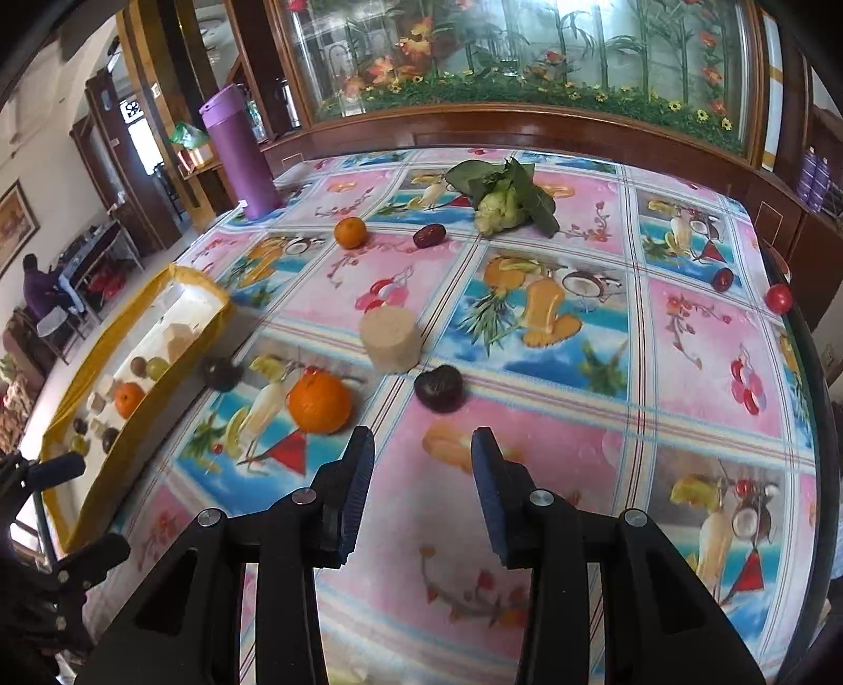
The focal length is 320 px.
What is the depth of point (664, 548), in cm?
4.9
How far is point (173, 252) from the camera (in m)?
2.613
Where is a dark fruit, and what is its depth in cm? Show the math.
Location: (437, 389)
Endpoints: (419, 399), (463, 382)
Apparent size = √((463 - 419)² + (399 - 382)²) = 47 px
Actual size ≈ 2.5 cm
Depth = focal length × actual size / apparent size = 320 × 2.5 / 47 = 17.0 cm
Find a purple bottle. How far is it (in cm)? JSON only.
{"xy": [224, 113], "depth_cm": 29.0}
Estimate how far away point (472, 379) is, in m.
0.186
